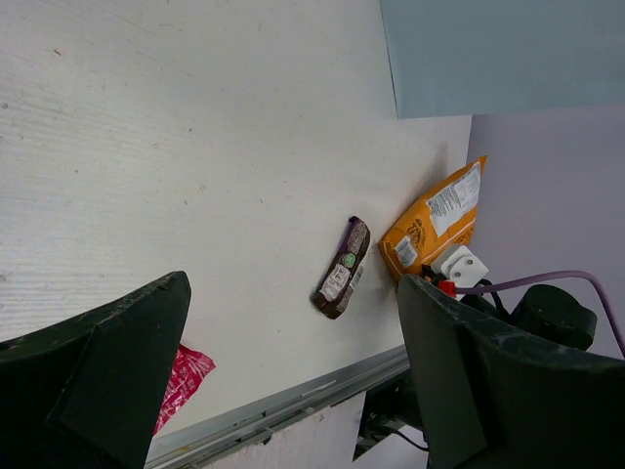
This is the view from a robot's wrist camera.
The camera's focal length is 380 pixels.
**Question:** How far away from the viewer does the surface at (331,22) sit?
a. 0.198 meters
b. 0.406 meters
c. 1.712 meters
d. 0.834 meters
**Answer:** b.

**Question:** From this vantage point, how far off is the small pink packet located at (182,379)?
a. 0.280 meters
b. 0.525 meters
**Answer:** a.

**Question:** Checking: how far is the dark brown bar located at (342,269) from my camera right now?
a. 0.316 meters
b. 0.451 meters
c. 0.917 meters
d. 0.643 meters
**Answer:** b.

